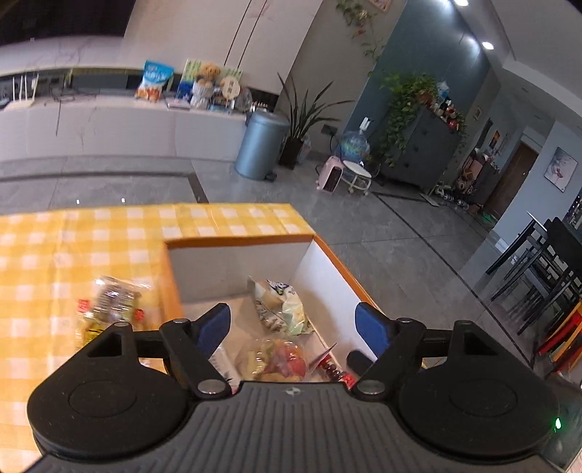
Q: Would you say the surface at (459, 139) lies more than 1.7 m from where the camera is? True or false?
A: True.
Q: ok so the surface at (421, 63) and the surface at (139, 42), which one is further away from the camera in this shot
A: surface at (421, 63)
Q: Check whether the distance from the camera to the surface at (168, 58) exceeds 2.5 m. True or false?
A: False.
Q: does the camera sit more than 0.44 m from the surface at (280, 246)
True or false?
A: False.
Q: How far would I have to move to get from the surface at (459, 139) to the surface at (280, 246) in a straight line in metres?
A: 3.33
Q: Tell me the distance from the viewpoint to the surface at (433, 153). In metres, please.
A: 2.60
Q: Quick one: depth of the surface at (417, 101) in metres?
A: 2.07
